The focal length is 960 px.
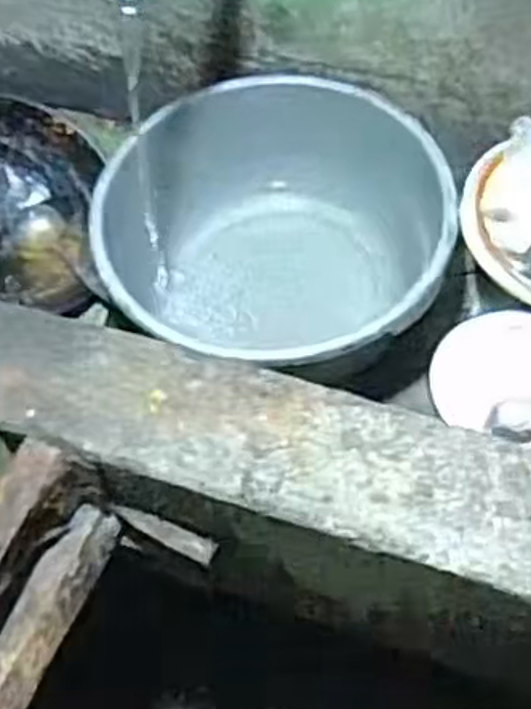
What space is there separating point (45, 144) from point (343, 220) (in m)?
0.403

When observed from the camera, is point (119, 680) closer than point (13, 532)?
No

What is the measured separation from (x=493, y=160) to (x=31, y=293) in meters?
0.600

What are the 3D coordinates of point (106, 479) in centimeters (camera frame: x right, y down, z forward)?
(-13.9, 10.8, 85.5)

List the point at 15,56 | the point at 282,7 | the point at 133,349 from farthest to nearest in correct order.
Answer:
the point at 15,56
the point at 282,7
the point at 133,349

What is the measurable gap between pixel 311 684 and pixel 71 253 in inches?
29.61

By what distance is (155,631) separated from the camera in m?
1.522

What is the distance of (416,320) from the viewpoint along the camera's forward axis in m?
0.964

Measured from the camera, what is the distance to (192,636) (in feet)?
5.006

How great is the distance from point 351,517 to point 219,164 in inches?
21.20

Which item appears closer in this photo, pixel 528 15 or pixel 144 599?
pixel 528 15

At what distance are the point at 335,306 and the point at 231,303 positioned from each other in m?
0.128

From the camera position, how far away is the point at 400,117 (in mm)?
1116

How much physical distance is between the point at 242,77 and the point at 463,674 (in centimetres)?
93.8

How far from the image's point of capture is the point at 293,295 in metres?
1.184

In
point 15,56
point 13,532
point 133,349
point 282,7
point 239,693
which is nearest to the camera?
point 13,532

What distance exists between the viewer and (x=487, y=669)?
4.833 feet

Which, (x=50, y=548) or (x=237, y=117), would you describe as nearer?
(x=50, y=548)

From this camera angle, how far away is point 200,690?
1.504m

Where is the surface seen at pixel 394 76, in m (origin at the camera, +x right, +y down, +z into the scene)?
(0.148, -0.320, 1.075)

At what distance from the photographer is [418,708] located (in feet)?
4.854

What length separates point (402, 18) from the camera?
39.72 inches

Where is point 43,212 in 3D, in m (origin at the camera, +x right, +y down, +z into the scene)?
(-0.287, -0.186, 1.241)
